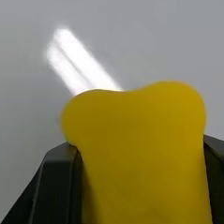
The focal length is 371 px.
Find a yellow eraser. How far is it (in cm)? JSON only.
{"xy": [135, 119], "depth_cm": 9.2}
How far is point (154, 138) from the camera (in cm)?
9.0
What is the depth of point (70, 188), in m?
0.07
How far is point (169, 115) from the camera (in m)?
0.09
